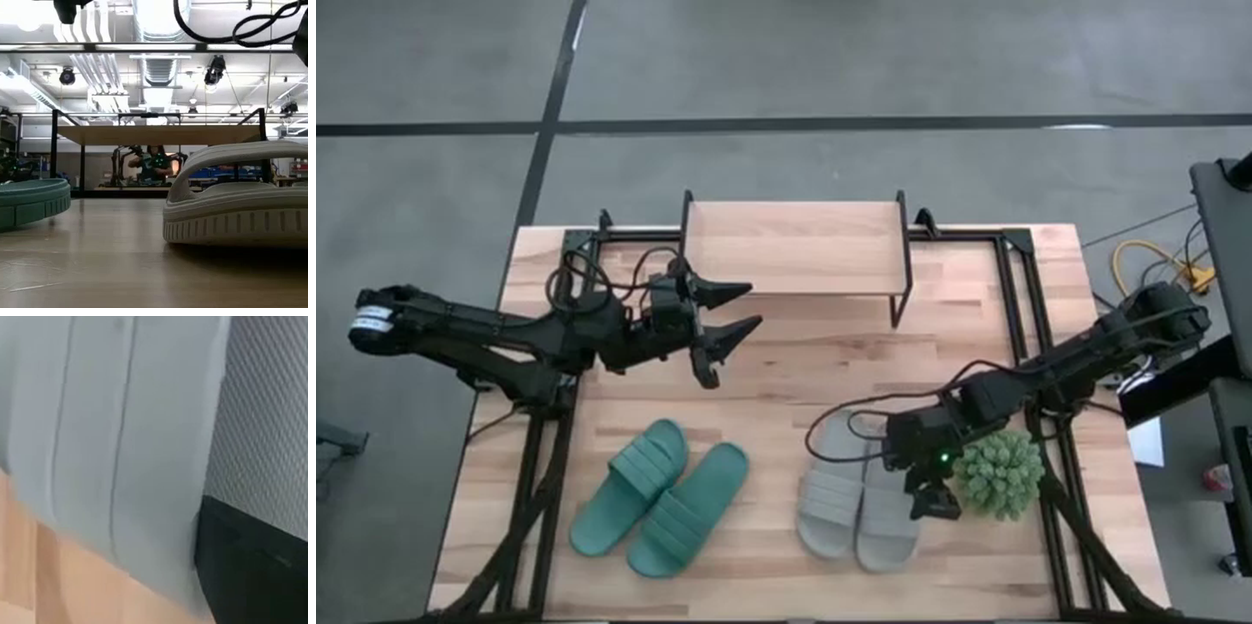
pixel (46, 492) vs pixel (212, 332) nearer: pixel (212, 332)
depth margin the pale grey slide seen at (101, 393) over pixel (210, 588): 0.021 m
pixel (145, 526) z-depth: 0.121 m
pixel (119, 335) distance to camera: 0.118 m
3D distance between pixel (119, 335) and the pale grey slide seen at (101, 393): 0.015 m
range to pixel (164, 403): 0.113 m
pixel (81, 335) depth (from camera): 0.126 m
